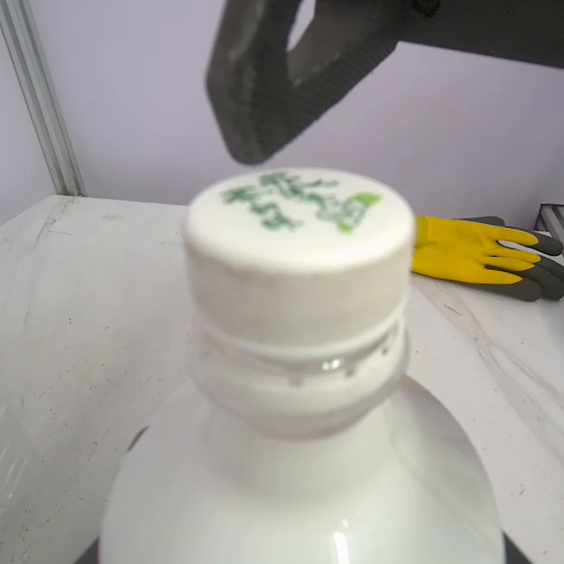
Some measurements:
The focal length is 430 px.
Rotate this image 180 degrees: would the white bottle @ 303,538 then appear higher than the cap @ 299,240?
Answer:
yes
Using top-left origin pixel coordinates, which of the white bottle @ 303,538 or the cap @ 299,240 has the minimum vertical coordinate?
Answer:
the cap
